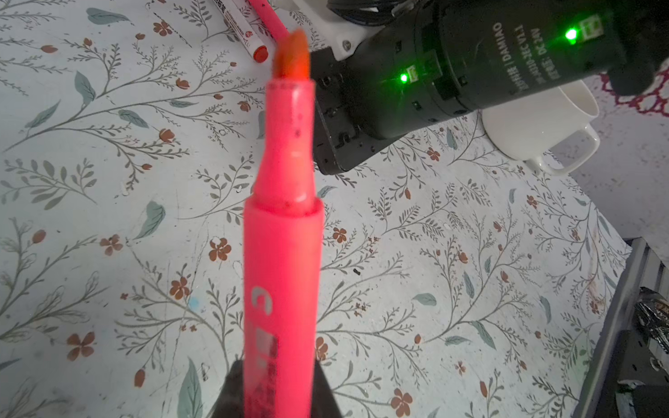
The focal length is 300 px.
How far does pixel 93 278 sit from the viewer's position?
0.516ft

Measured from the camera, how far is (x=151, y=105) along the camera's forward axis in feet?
0.712

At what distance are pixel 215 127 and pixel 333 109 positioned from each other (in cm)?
11.8

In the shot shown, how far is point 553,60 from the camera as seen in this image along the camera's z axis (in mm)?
131

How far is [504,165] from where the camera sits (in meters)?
0.456

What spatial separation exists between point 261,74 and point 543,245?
385mm

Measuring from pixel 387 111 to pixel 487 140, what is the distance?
340 mm

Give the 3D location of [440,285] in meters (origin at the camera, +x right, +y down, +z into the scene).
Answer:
(0.094, 0.066, 0.306)

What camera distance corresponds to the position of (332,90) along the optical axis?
0.178 metres

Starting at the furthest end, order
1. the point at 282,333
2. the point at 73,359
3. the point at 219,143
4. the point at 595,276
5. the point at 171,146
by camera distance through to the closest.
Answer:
the point at 595,276
the point at 219,143
the point at 171,146
the point at 73,359
the point at 282,333

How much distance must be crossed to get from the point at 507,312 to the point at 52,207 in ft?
1.299

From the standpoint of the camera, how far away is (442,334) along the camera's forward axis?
284 millimetres

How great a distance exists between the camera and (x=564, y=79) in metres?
0.138

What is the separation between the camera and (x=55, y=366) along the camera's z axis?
13.5cm

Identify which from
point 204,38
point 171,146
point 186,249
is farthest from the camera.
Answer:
point 204,38

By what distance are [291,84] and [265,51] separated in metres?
0.278

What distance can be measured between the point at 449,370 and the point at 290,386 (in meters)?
0.250

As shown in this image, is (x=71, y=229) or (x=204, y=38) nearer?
(x=71, y=229)

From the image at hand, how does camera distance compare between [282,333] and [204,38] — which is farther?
[204,38]

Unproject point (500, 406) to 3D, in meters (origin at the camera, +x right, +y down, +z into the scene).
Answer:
(0.134, 0.154, 0.287)

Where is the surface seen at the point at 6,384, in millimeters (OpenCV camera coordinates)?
(-161, 82, 123)

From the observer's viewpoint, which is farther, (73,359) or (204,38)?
(204,38)

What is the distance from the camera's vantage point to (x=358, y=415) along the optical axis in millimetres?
216
